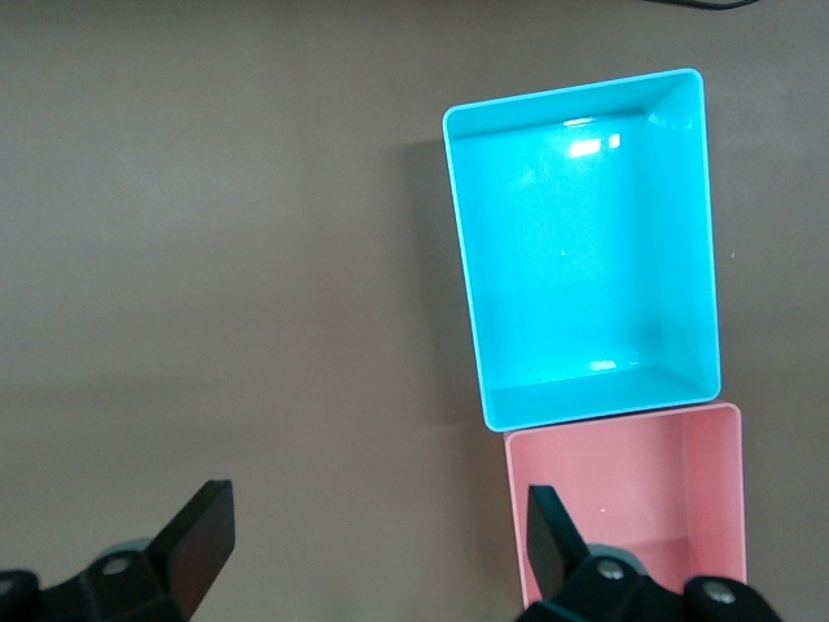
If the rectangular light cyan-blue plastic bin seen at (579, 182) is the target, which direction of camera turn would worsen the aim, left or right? left
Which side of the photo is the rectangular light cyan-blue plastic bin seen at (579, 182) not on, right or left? left
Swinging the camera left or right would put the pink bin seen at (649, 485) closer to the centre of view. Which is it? right
